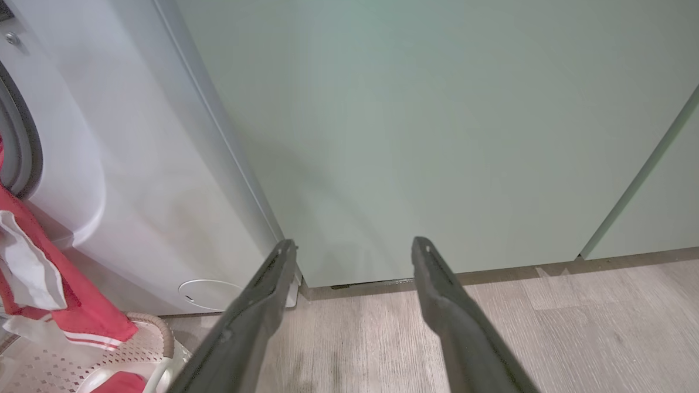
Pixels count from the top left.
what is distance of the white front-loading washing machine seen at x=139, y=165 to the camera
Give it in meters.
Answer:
0.260 meters
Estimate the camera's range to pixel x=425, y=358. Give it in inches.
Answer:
17.1 inches
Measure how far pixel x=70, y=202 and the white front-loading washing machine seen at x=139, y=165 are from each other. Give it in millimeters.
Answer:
147 millimeters
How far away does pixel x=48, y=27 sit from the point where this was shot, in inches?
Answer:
6.9 inches
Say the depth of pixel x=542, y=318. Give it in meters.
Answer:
0.457 meters
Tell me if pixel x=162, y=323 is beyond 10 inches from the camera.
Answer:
Yes
